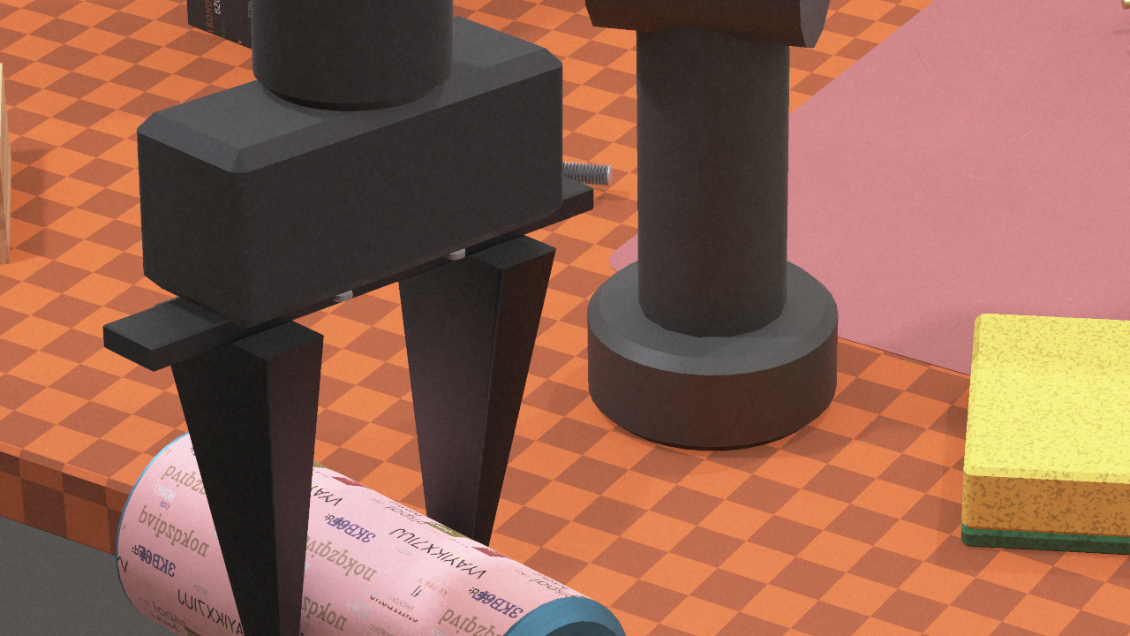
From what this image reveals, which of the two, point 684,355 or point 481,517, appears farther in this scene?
point 684,355

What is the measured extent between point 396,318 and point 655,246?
0.128m

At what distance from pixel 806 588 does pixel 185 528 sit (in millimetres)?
322

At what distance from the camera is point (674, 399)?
129.0 cm

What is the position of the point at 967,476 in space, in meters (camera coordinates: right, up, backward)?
(0.125, -0.049, -1.236)

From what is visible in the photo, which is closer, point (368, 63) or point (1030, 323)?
point (368, 63)

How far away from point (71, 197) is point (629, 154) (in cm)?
20.7

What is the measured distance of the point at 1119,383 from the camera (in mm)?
1278

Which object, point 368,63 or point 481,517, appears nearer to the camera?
point 368,63

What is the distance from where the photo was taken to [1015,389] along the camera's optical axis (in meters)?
1.276

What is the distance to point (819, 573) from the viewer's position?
123.8 centimetres

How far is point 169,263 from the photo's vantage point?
88.1cm

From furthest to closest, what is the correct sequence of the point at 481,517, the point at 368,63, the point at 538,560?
the point at 538,560
the point at 481,517
the point at 368,63

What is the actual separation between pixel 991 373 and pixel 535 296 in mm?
383

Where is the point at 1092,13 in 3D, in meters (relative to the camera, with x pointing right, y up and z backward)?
(0.210, 0.121, -1.585)

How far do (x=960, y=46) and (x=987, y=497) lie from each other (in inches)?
14.26

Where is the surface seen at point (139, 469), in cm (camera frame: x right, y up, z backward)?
(-13.9, -4.9, -129.7)

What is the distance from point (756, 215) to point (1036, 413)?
110 mm

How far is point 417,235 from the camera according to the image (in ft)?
2.940

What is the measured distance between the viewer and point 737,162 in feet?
4.153

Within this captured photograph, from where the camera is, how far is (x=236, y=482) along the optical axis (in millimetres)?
905

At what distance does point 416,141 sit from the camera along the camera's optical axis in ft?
2.910

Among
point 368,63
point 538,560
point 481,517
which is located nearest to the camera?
point 368,63
